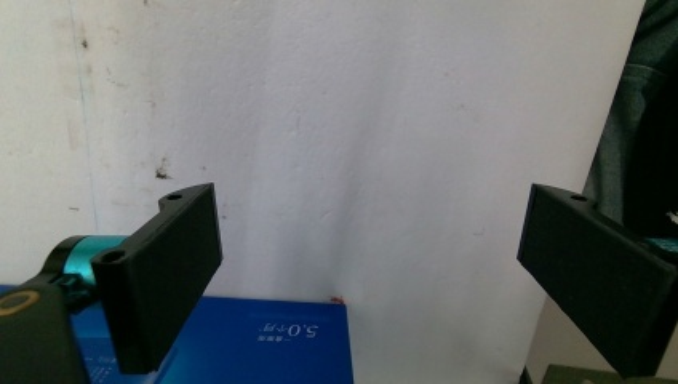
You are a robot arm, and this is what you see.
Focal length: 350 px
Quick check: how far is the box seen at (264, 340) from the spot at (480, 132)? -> 17.4 cm.
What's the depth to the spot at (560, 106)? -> 20.4 cm.
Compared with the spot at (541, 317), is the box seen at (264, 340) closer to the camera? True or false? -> True.
